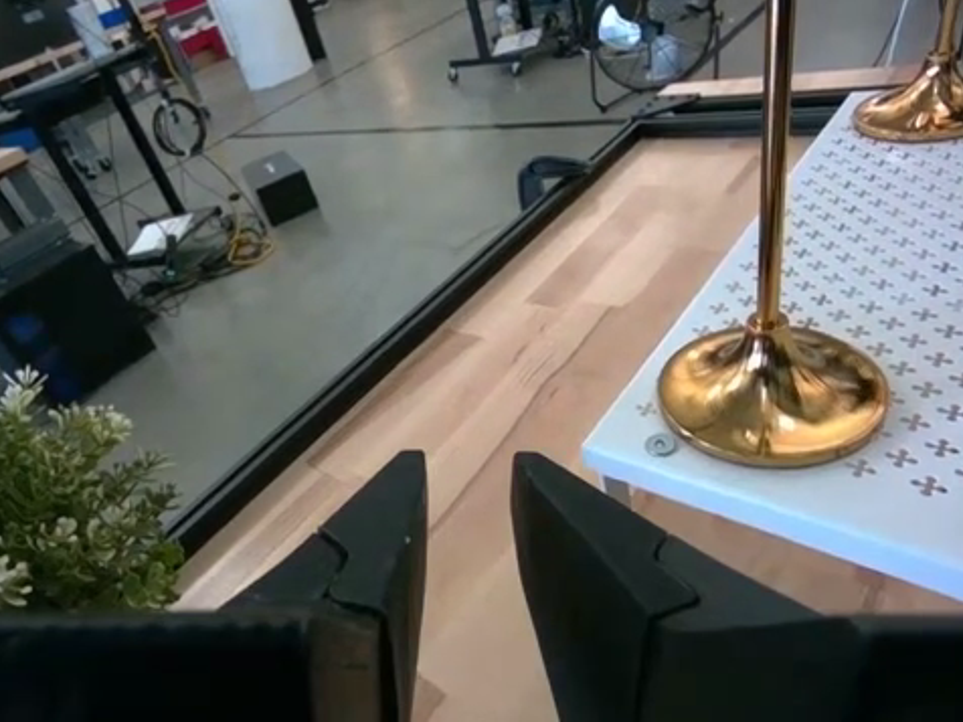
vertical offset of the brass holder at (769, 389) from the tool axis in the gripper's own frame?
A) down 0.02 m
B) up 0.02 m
A
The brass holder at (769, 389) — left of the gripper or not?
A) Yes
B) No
B
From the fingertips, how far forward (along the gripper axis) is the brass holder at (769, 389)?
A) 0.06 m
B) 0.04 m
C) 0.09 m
C
